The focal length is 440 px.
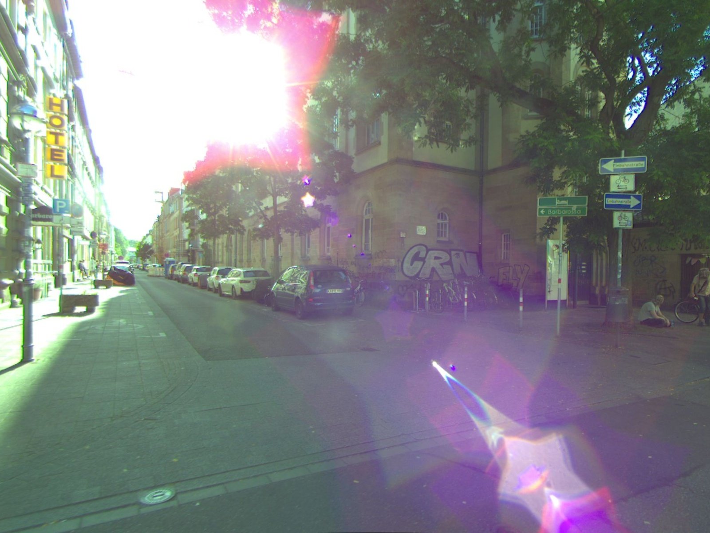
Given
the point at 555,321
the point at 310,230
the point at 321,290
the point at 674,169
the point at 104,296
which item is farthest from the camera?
the point at 310,230

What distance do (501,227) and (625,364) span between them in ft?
33.5

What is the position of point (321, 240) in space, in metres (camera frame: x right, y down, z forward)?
(-1.68, -1.26, 22.25)

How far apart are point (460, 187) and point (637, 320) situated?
8.09 metres

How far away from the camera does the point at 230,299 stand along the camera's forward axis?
1737 cm

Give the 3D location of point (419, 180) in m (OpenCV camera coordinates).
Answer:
(2.39, -3.05, 16.08)

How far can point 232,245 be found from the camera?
3902 cm

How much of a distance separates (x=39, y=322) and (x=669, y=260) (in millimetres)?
19672

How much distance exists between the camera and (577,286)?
16.9m

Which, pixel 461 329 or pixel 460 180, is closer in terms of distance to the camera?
pixel 461 329

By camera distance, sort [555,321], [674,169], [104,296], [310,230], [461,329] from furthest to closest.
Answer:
[310,230] → [104,296] → [555,321] → [461,329] → [674,169]

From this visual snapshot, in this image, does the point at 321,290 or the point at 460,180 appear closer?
the point at 321,290

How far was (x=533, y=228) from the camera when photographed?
12.2 meters

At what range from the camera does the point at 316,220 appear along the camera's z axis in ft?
72.5

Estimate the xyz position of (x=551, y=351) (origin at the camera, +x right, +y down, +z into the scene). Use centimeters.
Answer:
(356, 148, 773)

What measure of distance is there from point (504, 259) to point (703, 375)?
32.8 ft

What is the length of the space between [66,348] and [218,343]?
2.36m

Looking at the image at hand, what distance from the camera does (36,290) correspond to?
17643mm

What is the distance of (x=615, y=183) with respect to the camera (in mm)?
8249

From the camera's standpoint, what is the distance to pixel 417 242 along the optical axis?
16.1m

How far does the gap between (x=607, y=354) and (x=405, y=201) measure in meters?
9.54

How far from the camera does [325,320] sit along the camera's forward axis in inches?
474
